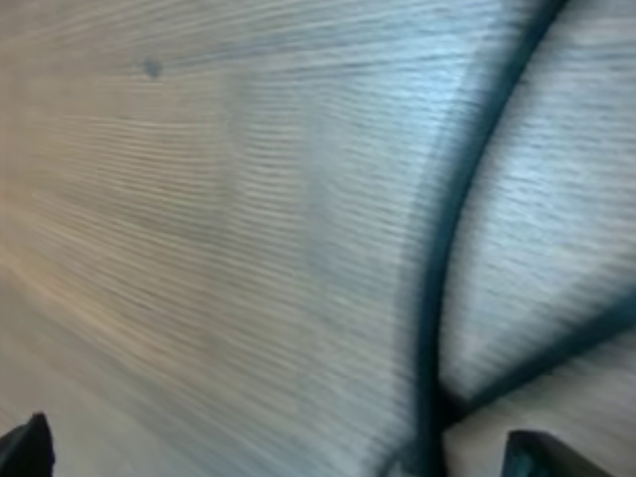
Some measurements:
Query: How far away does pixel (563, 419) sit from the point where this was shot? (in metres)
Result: 0.12 metres
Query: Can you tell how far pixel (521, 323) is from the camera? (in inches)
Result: 5 inches
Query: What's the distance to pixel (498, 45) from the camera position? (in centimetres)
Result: 13 centimetres
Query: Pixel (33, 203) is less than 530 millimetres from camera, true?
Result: yes
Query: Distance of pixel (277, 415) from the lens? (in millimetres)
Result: 174 millimetres
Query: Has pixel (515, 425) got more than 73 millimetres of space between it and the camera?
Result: yes
